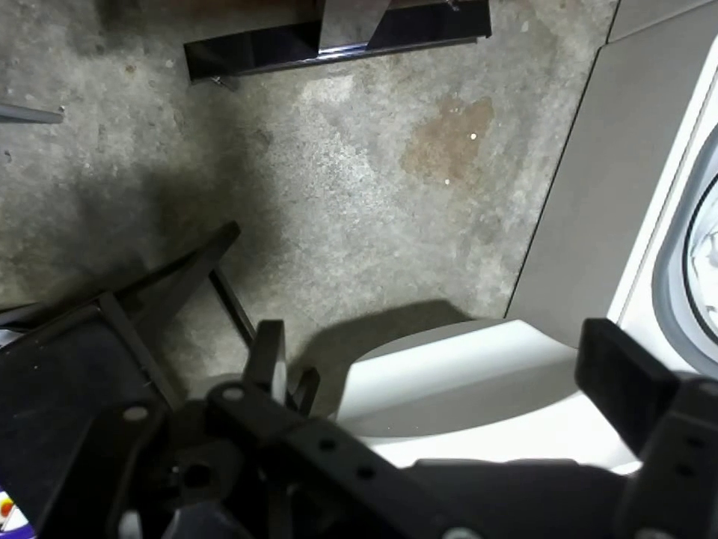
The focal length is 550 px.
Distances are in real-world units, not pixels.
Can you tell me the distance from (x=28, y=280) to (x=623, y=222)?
51.35 inches

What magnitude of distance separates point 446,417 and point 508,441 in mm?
84

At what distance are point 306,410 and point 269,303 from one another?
28.8 cm

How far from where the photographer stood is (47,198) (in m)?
1.254

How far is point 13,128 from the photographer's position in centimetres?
121.7

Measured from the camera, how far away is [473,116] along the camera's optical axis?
50.91 inches

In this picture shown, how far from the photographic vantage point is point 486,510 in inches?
3.38

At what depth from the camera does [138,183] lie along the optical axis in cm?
126.7

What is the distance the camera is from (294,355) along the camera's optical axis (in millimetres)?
1365

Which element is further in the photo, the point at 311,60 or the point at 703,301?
the point at 311,60

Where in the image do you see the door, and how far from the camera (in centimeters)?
[463, 382], 72.2 centimeters

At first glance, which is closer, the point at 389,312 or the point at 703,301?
the point at 703,301

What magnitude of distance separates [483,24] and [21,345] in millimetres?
1007

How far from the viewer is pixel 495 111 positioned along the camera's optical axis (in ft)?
4.253

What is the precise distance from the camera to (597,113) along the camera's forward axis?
1223 mm

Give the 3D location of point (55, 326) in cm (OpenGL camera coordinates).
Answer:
(-34.4, -6.5, -60.5)

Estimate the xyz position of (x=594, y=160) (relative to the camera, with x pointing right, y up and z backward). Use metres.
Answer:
(0.490, 0.227, -1.173)

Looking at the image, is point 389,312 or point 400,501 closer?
point 400,501
